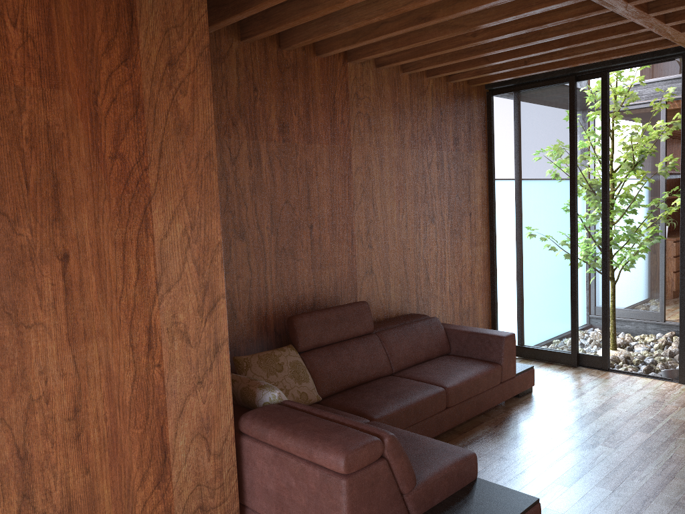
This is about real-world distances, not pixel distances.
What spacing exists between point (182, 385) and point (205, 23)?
1.32 m

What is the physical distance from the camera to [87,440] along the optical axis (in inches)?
75.5

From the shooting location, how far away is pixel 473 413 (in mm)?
3630

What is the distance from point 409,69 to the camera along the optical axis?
166 inches

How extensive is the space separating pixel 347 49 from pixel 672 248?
572cm

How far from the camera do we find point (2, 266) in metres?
1.72

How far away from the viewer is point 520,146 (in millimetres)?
4888

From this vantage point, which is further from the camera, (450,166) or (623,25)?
(450,166)

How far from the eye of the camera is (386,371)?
365 centimetres

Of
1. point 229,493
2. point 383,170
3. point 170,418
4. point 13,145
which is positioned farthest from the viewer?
point 383,170

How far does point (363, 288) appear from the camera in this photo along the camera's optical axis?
4.05 metres

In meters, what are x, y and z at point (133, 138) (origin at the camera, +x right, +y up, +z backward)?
(-0.73, 0.41, -1.99)

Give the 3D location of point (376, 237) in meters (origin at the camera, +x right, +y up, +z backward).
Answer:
(0.17, 0.16, -4.12)

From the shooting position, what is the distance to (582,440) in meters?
3.33

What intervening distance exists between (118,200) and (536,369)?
12.2ft

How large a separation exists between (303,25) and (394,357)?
6.70 feet

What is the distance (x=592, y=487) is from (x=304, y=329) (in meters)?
1.66

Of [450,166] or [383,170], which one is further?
[450,166]

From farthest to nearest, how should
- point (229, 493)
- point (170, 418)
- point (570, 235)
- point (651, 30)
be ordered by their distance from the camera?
point (570, 235), point (651, 30), point (229, 493), point (170, 418)

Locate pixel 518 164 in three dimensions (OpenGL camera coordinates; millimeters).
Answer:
(1381, 791, -4917)

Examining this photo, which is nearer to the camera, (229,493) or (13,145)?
(13,145)

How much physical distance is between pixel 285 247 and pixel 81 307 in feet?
5.71

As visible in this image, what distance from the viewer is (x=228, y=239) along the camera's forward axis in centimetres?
326
